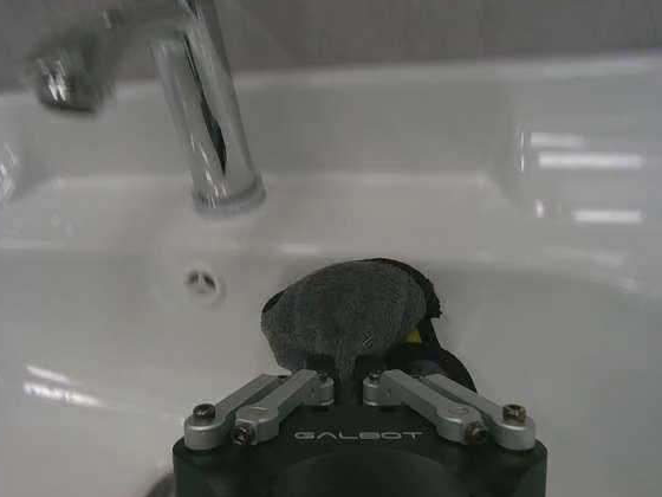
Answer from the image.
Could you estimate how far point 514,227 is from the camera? About 270 millimetres from the camera.
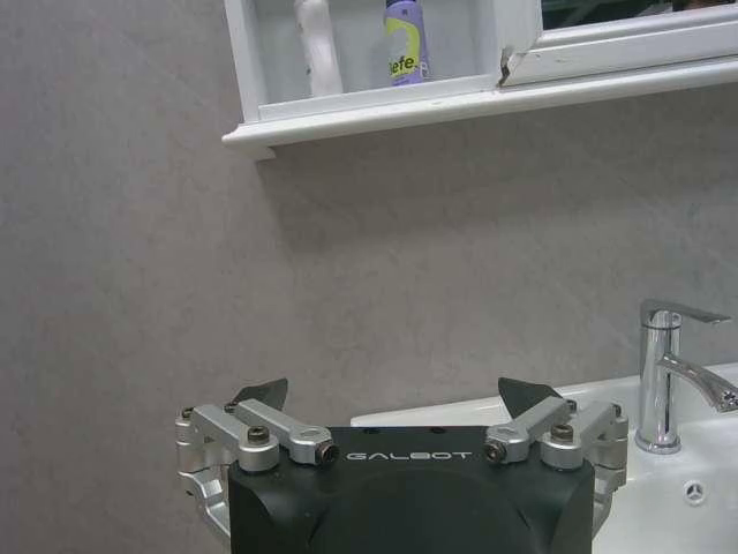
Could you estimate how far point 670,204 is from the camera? About 606 millimetres from the camera.
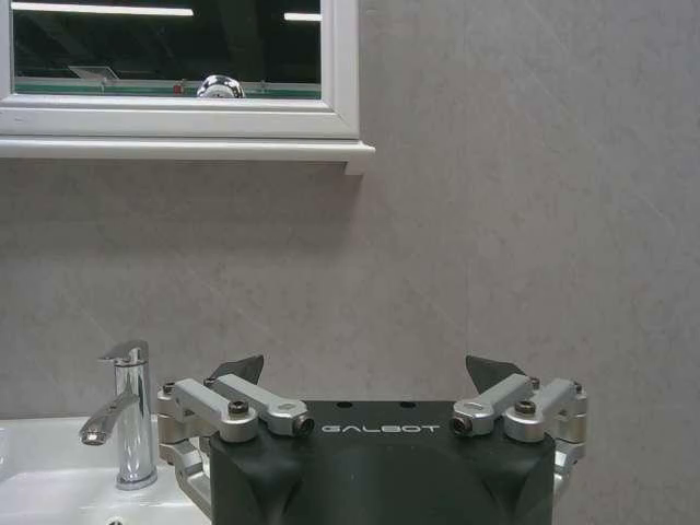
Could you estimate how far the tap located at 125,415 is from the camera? About 557 millimetres from the camera.
